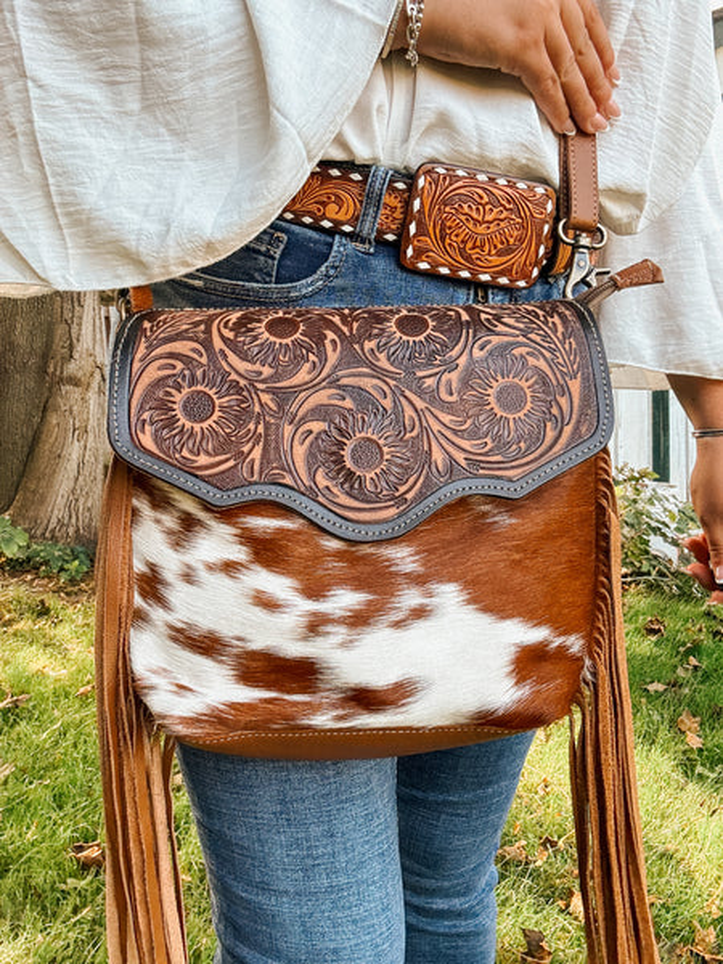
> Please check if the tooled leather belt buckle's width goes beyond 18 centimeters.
no
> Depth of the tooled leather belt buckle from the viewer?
approximately 81.7 centimeters
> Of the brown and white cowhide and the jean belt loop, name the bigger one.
the brown and white cowhide
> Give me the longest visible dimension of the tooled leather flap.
approximately 28.4 centimeters
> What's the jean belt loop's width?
approximately 1.1 centimeters
